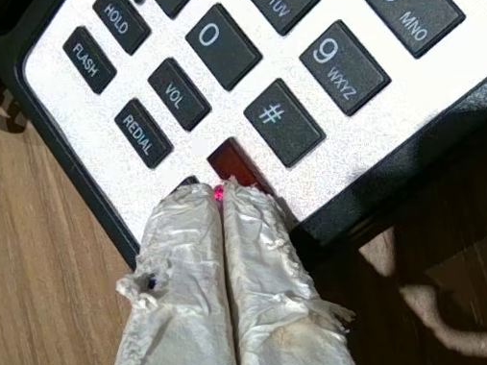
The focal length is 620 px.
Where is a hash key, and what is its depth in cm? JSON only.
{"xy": [284, 123], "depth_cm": 12.1}
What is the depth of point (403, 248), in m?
0.150
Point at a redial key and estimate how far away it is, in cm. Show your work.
Location: (141, 134)
Opposite edges: (123, 107), (162, 159)
Size in the image = sqrt((162 - 123)**2 + (159 - 107)**2) = 65 px
True size ~ 1.5 cm
Distance from the camera = focal length * true size / size in the image = 620 * 1.5 / 65 = 14.3 cm
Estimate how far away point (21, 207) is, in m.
0.200
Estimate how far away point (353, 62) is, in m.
0.112
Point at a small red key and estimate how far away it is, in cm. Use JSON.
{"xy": [231, 161], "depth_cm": 12.9}
